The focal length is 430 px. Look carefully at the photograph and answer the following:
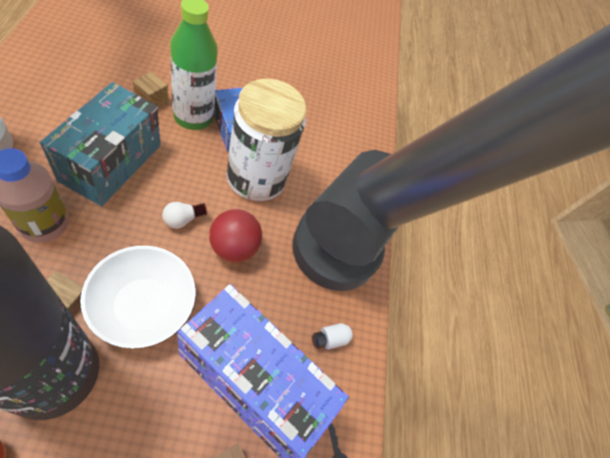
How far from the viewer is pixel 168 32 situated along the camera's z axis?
701mm

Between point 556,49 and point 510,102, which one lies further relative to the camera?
point 556,49

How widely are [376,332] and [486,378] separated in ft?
2.761

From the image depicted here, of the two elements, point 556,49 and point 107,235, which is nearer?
point 107,235

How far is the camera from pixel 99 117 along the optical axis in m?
0.494

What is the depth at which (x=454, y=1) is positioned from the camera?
2175 millimetres

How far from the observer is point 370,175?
419 mm

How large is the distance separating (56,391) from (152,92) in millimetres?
404

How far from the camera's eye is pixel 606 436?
47.13 inches

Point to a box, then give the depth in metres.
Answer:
[103, 143], 0.478 metres

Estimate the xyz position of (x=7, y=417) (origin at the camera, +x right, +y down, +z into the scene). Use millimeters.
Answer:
(-280, 177, 395)

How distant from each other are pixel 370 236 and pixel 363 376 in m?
0.178

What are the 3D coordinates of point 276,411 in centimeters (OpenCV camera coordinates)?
(-2.4, 15.8, 36.9)

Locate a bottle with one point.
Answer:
[193, 67]

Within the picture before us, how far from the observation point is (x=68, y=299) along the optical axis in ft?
1.447

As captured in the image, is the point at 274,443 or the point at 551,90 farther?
the point at 274,443

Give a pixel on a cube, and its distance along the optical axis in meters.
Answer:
(152,89), 0.589 meters

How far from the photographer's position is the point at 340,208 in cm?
42.2

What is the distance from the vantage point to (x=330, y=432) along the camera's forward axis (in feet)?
1.490

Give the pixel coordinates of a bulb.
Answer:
(182, 214)

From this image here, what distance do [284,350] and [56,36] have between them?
1.943 ft
